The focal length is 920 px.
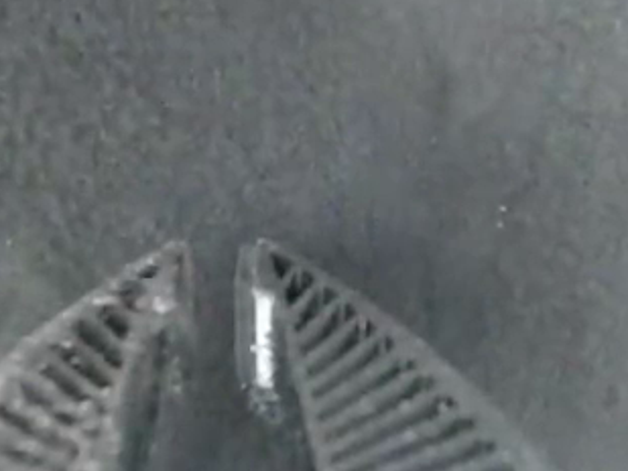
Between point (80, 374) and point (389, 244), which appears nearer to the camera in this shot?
point (80, 374)

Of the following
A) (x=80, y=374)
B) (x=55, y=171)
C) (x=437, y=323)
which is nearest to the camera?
(x=80, y=374)

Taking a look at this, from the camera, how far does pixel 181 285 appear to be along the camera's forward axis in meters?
0.13

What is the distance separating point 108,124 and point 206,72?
0.02 metres

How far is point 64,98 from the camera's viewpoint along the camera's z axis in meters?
0.15

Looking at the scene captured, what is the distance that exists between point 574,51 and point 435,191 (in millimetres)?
45

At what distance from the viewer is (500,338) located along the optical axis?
177 mm

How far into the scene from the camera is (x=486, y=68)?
7.10 inches

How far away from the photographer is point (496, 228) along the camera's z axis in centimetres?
17.9

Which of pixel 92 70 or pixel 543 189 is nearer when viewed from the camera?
pixel 92 70

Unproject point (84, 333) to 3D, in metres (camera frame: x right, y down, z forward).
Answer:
(-0.028, 0.012, 0.112)

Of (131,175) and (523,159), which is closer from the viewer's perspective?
(131,175)

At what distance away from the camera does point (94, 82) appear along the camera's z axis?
5.90 inches

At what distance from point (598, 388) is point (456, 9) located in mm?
78

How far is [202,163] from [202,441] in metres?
0.04

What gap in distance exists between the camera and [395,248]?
170mm

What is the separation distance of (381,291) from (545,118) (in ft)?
0.17

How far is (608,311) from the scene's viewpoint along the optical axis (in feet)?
0.61

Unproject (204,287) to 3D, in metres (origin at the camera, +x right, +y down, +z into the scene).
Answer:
(-0.018, 0.009, 0.153)

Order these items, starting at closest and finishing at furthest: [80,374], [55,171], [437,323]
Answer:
[80,374] → [55,171] → [437,323]

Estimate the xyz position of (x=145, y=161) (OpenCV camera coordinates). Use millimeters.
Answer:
(-28, -12, 152)

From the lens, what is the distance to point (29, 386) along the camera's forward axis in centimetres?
10.1

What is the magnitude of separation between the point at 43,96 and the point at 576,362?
0.11 meters
